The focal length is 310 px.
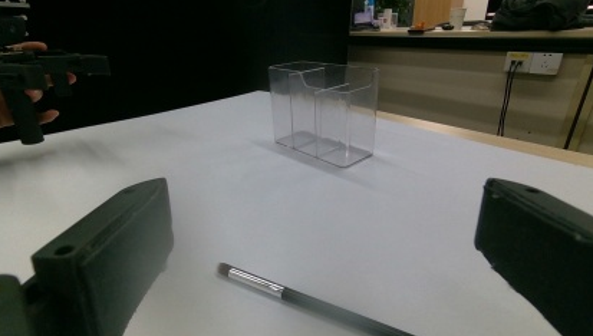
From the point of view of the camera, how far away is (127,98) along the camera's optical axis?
78.5 cm

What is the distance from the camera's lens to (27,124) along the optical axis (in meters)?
0.37

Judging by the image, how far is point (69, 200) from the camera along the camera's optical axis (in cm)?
31.4

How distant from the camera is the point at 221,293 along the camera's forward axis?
0.648ft

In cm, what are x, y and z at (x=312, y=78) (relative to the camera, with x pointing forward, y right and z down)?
(38.0, 1.9, -10.9)

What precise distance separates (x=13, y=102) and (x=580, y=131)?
1616mm

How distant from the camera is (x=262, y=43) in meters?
1.02

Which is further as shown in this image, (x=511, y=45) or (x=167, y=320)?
(x=511, y=45)

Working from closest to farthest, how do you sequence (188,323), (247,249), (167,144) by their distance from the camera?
(188,323) → (247,249) → (167,144)

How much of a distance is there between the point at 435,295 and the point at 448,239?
0.06m

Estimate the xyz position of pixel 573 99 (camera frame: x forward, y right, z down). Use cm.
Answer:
(115.4, 102.4, -25.2)

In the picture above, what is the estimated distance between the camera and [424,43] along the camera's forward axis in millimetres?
1346

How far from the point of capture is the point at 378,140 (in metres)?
0.42

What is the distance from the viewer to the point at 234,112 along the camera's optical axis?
57.5cm

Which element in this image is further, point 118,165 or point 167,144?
point 167,144

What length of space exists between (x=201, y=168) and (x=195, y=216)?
99mm

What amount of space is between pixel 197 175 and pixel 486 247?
313 mm

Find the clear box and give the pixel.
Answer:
(323, 112)
